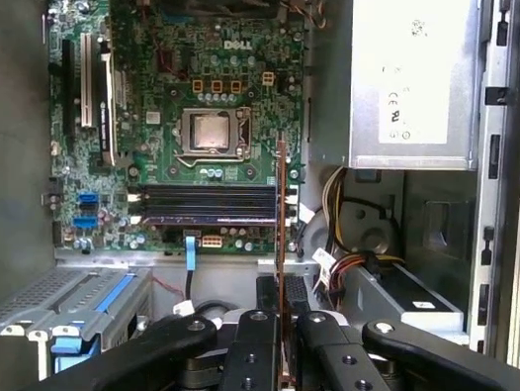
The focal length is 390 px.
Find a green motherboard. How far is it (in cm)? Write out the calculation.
Pixel: (205, 91)
Opposite edges: (52, 117), (302, 121)
Span in pixels = √((302 - 52)² + (121 - 117)²) = 250 px
Physical span ≈ 24.4 cm
Depth = focal length × physical span / span in pixels = 390 × 24.4 / 250 = 38.1 cm
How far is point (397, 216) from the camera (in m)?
0.402
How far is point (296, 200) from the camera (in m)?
0.380
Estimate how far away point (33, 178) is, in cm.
35.4
